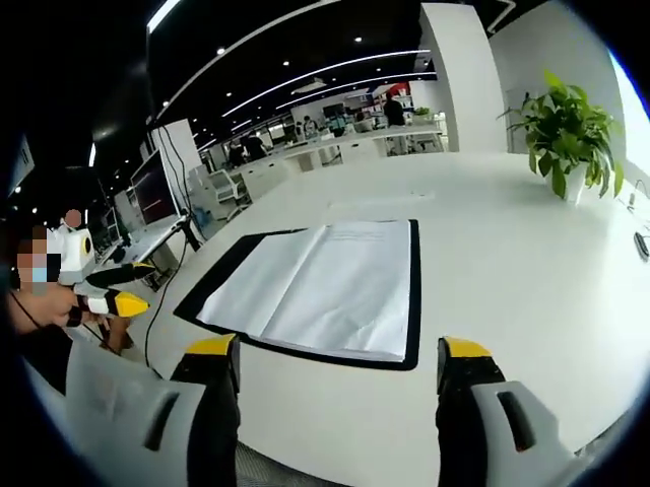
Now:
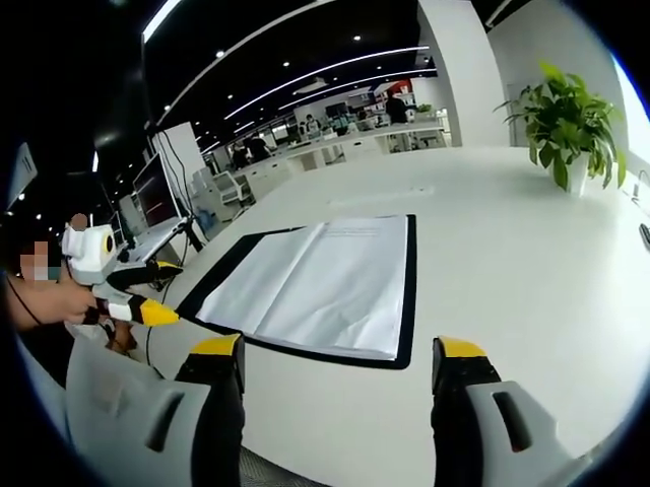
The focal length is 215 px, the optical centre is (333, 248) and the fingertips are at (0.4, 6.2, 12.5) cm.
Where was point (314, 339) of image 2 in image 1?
[323, 342]
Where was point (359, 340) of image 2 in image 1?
[368, 343]
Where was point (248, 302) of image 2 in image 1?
[252, 304]
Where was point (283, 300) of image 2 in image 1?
[289, 303]
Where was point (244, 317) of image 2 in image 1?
[249, 319]
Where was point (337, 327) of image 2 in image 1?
[346, 330]
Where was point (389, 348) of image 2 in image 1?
[398, 350]
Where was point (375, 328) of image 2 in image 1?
[384, 331]
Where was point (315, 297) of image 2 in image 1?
[321, 301]
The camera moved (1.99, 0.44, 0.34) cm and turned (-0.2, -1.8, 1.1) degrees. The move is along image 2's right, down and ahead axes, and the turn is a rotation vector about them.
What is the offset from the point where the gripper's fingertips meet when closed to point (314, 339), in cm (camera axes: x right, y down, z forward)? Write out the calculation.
Match in image 1: (323, 342)
Lens distortion: small
With the camera's turn undone = (323, 342) rotated by (0.2, 1.8, -1.1) degrees = (332, 341)
Shift in x = 332 - 314 = 18 px
Pixels from centre = 332 - 333 = -1 px
Depth = (focal length × move right - pixels from centre × move ahead) / shift = (215 × 1.99 - (-1) × 0.34) / 18 = (427.85 - (-0.34)) / 18 = 428.19 / 18 = 23.8 cm
Right of the camera ≈ -2.3 cm
Down from the camera ≈ 10.8 cm
From the fingertips = (right, down, depth) - fingertips = (-2.3, 10.8, 23.8) - (0.4, 6.2, 12.5) = (-2.7, 4.6, 11.3) cm
Is that point where the fingertips would close? no
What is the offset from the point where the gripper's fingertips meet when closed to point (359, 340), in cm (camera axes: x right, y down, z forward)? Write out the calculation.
Match in image 1: (368, 343)
Lens distortion: too large to triangulate
Depth by eye ≈ 21.0 cm
Right of the camera ≈ 2.7 cm
Down from the camera ≈ 9.7 cm
From the fingertips = (right, down, depth) - fingertips = (2.7, 9.7, 21.0) - (0.4, 6.2, 12.5) = (2.3, 3.5, 8.5) cm
Is that point where the fingertips would close? no
